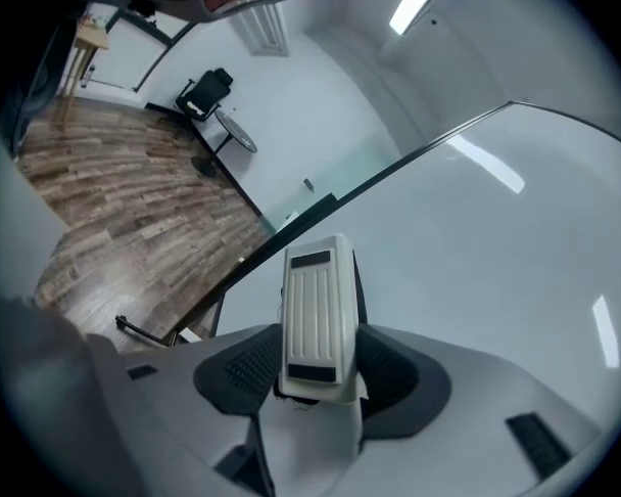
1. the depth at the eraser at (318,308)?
Approximately 3.7 inches
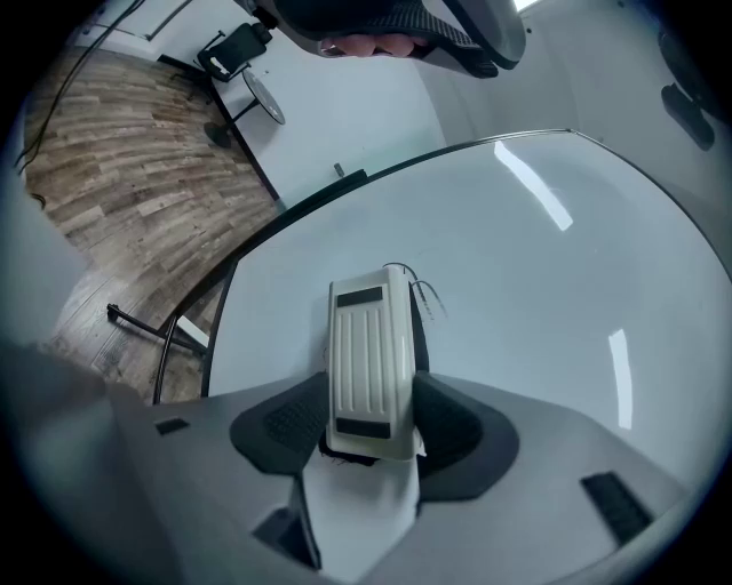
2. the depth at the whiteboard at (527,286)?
Approximately 4.0 inches
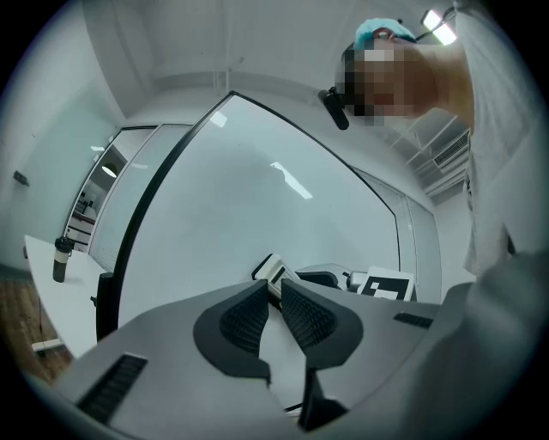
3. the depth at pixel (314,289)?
Approximately 3.4 inches
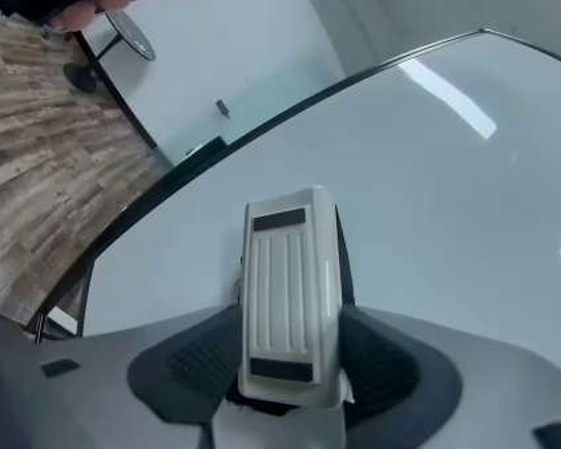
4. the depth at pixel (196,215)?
Approximately 8.4 inches
